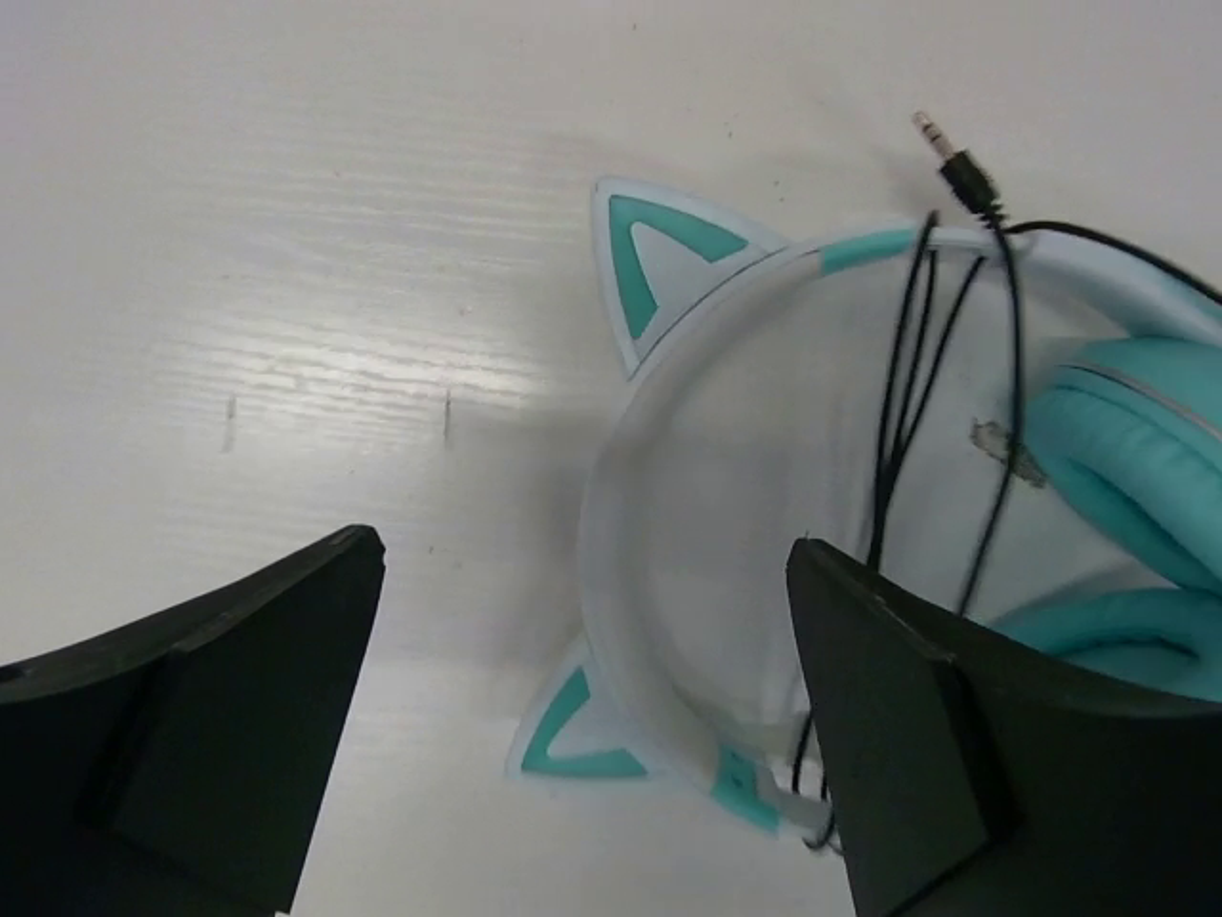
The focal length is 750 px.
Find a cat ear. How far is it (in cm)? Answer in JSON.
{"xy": [669, 247], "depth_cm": 21.1}
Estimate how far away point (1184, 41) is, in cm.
22.2
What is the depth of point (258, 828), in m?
0.101
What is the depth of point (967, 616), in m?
0.241
